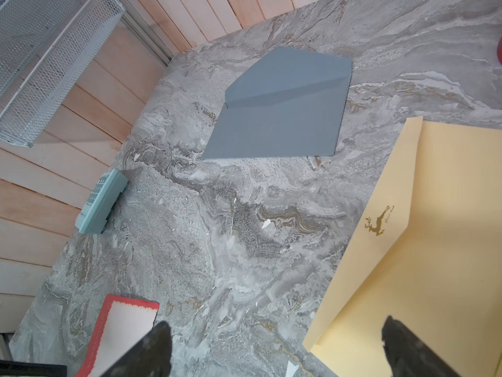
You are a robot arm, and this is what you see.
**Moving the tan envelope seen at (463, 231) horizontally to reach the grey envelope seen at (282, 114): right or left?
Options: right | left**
left

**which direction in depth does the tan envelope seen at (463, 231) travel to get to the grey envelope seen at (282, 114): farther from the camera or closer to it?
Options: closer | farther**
farther

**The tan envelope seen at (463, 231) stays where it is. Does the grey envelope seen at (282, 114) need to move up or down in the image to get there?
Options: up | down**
down

